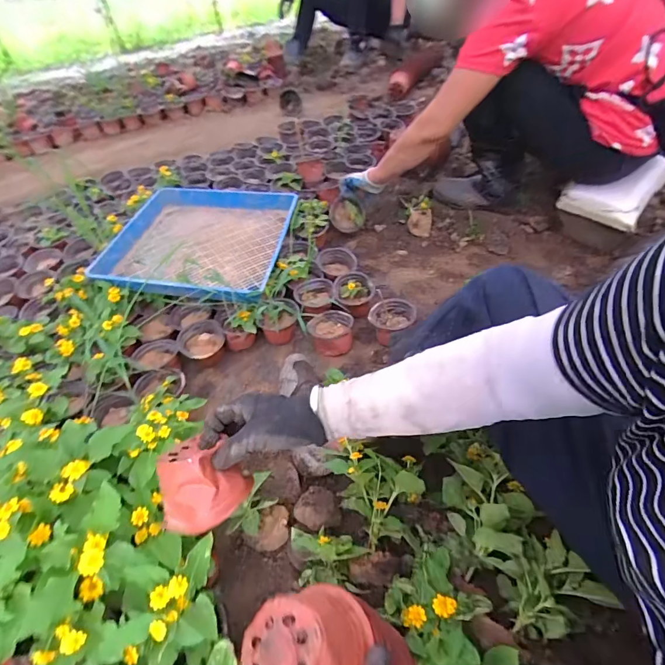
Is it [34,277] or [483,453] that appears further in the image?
[34,277]

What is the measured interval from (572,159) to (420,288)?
0.510 metres

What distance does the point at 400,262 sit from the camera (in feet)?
3.589

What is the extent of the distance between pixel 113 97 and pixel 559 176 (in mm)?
2315

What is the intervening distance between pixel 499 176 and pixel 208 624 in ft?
3.691

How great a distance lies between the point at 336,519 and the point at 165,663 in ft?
0.923

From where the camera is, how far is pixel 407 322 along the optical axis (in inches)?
35.10

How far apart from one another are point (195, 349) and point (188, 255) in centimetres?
29.0

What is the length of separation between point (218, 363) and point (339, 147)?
90.3 centimetres

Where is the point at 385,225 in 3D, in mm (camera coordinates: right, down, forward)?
(156, -310, 1170)

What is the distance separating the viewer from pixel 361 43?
81.98 inches

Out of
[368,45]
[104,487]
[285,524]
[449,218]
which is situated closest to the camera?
[104,487]

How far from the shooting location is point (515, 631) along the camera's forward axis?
1.719 ft

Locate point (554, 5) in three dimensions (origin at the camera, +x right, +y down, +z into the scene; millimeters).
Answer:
(424, -623, 766)

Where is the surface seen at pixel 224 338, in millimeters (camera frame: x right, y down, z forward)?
(-244, 13, 906)

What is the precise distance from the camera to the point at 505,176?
1065 millimetres

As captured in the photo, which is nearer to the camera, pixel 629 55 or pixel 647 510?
pixel 647 510

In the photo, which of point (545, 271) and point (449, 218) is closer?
point (545, 271)

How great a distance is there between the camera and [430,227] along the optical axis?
1143 mm

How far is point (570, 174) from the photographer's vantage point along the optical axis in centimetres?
106.5

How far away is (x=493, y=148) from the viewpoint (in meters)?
0.998

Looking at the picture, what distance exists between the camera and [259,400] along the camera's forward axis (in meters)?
0.433

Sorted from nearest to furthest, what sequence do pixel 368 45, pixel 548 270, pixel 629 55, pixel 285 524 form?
1. pixel 285 524
2. pixel 629 55
3. pixel 548 270
4. pixel 368 45
